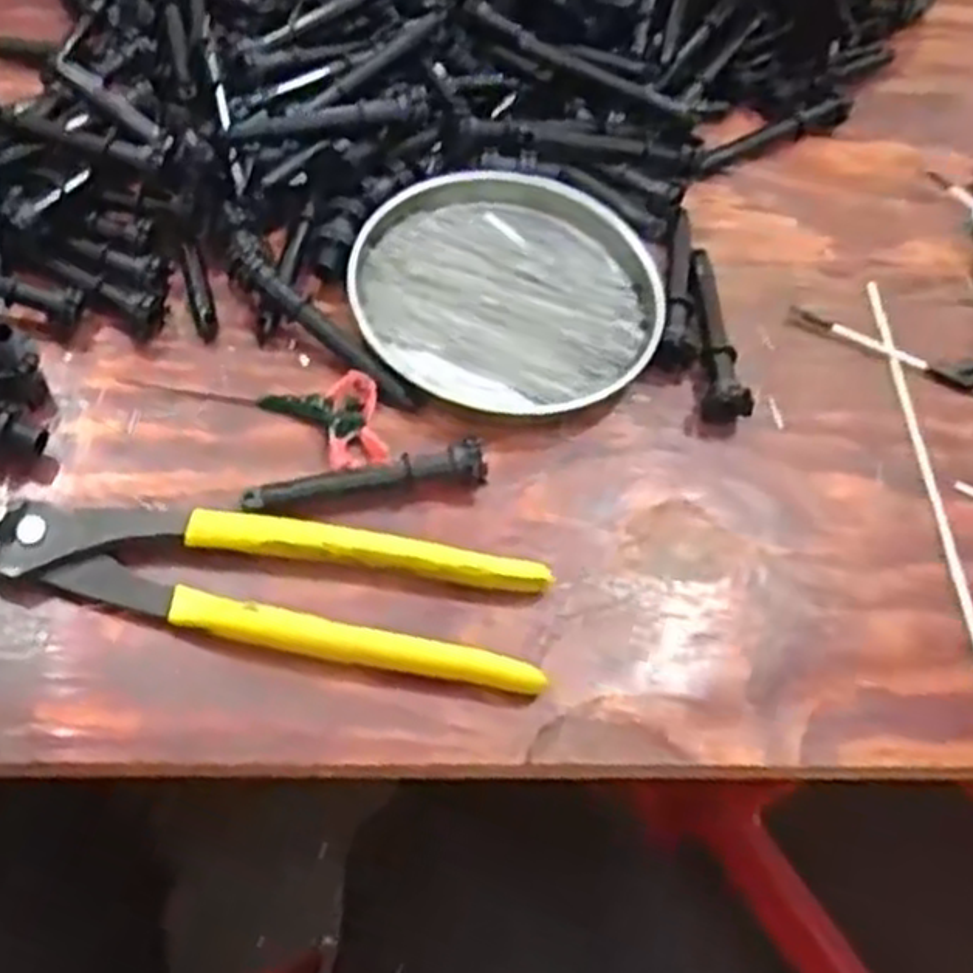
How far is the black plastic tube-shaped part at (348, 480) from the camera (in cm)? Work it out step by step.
Endpoints: (243, 491), (486, 460)
Physical span ≈ 9.6 cm
Span in the image = √((486 − 243)² + (491 − 460)²) = 245 px
Focal length ≈ 1060 px
Distance from the camera = focal length × physical span ÷ span in the image = 1060 × 9.6 ÷ 245 = 41.5 cm
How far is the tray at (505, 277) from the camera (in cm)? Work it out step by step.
Endpoints: (346, 295), (666, 295)
Physical span ≈ 14.3 cm
Span in the image = 666 − 346 = 320 px
Distance from the camera = focal length × physical span ÷ span in the image = 1060 × 14.3 ÷ 320 = 47.4 cm
